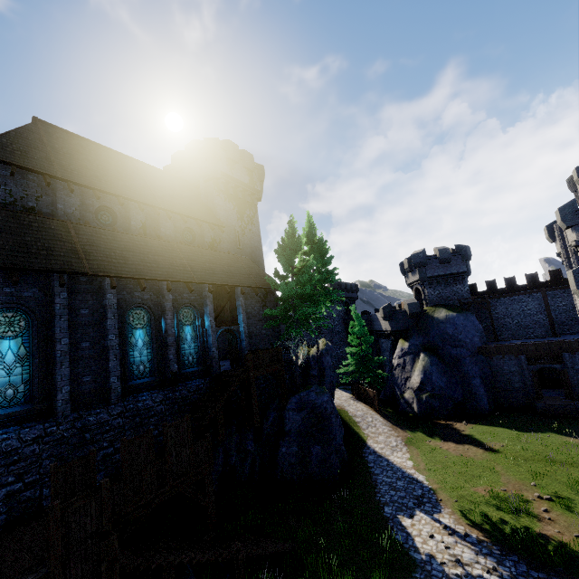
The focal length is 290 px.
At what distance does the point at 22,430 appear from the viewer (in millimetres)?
10555

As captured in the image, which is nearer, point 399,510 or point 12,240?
point 12,240

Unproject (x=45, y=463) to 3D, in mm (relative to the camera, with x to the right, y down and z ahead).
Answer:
(-8961, 6401, 10641)

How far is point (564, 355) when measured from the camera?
2572 centimetres

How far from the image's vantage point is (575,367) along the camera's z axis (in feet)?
83.1

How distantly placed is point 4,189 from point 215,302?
11976 millimetres

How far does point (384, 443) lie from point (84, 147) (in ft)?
102

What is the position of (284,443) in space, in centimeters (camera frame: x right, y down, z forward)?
(-31, 966, 1812)

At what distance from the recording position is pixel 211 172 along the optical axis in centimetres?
2603

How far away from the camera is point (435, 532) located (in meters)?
13.5

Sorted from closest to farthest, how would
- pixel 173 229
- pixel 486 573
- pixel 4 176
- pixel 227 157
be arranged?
pixel 486 573
pixel 4 176
pixel 173 229
pixel 227 157

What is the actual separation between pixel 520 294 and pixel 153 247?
38104 millimetres

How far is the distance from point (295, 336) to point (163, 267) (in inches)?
416

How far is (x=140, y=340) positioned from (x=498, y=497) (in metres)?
20.7

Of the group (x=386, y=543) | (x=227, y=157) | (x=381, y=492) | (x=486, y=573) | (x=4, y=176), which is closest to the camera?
(x=486, y=573)

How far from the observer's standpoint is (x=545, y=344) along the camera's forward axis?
26.5 metres

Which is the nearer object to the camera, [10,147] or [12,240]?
[12,240]

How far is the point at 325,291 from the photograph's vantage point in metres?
26.4

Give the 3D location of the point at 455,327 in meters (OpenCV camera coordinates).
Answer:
(17.79, 4.02, 31.03)

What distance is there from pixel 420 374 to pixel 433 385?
1684 millimetres

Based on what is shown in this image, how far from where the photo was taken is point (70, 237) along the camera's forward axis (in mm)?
14031

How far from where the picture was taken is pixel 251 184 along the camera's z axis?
30.0 m

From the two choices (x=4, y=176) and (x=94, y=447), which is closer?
(x=94, y=447)
